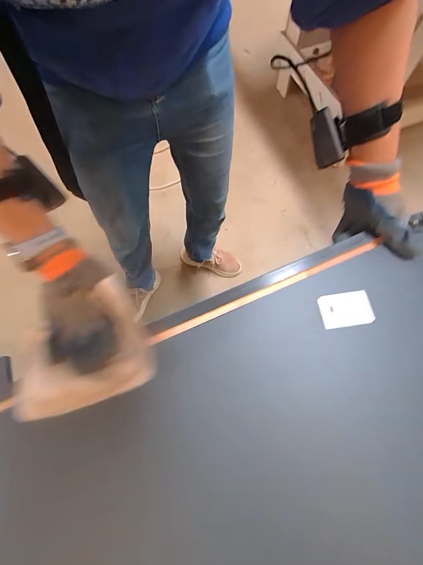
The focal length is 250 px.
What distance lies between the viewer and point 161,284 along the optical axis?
3.959 feet

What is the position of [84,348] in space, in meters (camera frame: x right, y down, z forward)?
(-0.151, 0.079, 0.301)

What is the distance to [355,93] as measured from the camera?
31.3 centimetres

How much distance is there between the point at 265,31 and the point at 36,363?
63.68 inches

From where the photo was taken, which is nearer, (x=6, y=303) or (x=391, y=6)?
(x=391, y=6)

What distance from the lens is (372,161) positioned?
33.6cm

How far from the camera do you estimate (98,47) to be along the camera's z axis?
32.9 cm

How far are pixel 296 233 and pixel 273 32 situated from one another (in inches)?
37.05

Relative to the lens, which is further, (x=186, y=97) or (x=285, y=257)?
(x=285, y=257)

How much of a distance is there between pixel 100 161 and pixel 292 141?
1166mm

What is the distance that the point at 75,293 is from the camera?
0.320 metres

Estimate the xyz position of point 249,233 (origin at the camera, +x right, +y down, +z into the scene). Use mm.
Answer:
(187, -241, 1248)

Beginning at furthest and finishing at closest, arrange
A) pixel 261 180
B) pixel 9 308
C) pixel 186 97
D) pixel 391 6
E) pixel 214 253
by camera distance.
pixel 9 308 → pixel 261 180 → pixel 214 253 → pixel 186 97 → pixel 391 6

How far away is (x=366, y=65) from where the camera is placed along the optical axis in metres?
0.297

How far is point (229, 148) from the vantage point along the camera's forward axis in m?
0.589

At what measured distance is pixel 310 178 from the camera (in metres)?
1.286

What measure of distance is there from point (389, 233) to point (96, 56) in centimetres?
45.9

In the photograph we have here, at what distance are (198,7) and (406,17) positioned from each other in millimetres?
243

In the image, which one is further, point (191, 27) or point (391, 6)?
point (191, 27)

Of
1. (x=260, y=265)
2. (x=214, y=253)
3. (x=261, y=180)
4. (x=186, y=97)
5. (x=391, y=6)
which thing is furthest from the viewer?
(x=261, y=180)

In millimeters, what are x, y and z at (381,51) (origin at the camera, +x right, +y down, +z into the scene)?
(190, -257, 283)

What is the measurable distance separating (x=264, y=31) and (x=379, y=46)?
4.232 feet

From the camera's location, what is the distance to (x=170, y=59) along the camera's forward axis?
1.228ft
